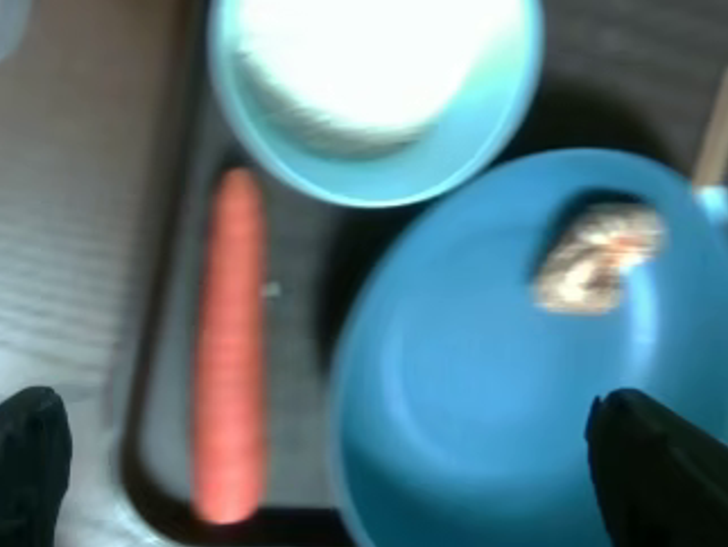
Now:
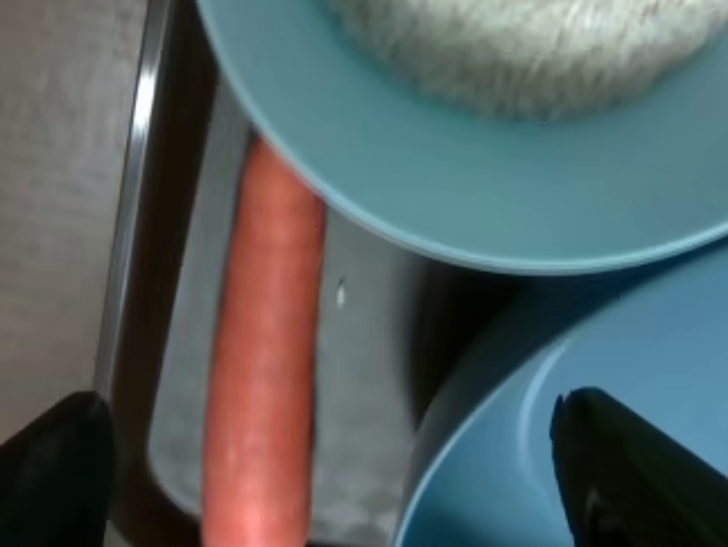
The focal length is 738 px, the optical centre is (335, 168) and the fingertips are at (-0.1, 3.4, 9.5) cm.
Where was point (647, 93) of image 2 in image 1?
[417, 139]
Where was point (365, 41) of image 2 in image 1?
[274, 120]
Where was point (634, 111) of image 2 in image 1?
[412, 148]
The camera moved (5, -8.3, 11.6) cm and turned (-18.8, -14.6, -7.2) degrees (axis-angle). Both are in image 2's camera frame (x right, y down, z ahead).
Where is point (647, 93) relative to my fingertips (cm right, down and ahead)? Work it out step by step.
Match in image 1: (417, 139)
Lens distortion: small
Corrected for the turn = (417, 139) rotated by (18.8, 14.6, 7.2) degrees = (652, -102)
Shift in y = -102 - 93 = -195 px
Pixels from centre = -102 - 168 = -270 px
Depth = (focal length × move down - pixels from centre × move ahead) / shift = (738 × (-8.3) - (-270) × 11.6) / (-195) = (-6125.4 - (-3132)) / (-195) = -2993.4 / (-195) = 15.4 cm
Right of the camera = (x - centre x) × depth / focal length = (647 - 335) × 15.4 / 738 = 6.5 cm
Down from the camera = (y - centre y) × depth / focal length = (93 - 168) × 15.4 / 738 = -1.6 cm
Offset = (right, down, depth) - fingertips = (6.5, -1.6, 15.4) - (-0.1, 3.4, 9.5) = (6.6, -5.0, 5.9) cm
Would closing now pinch that exact spot? no
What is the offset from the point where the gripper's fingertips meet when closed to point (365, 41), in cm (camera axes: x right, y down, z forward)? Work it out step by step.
Match in image 1: (274, 120)
Lens distortion: small
Corrected for the turn = (274, 120) rotated by (18.8, 14.6, 7.2) degrees = (491, -137)
Shift in y = -137 - 41 = -178 px
Pixels from centre = -137 - 168 = -305 px
Depth = (focal length × move down - pixels from centre × move ahead) / shift = (738 × (-8.3) - (-305) × 11.6) / (-178) = (-6125.4 - (-3538)) / (-178) = -2587.4 / (-178) = 14.5 cm
Right of the camera = (x - centre x) × depth / focal length = (365 - 335) × 14.5 / 738 = 0.6 cm
Down from the camera = (y - centre y) × depth / focal length = (41 - 168) × 14.5 / 738 = -2.5 cm
Offset = (right, down, depth) - fingertips = (0.6, -2.5, 14.5) - (-0.1, 3.4, 9.5) = (0.7, -5.9, 5.0) cm
Would closing now pinch that exact spot? no
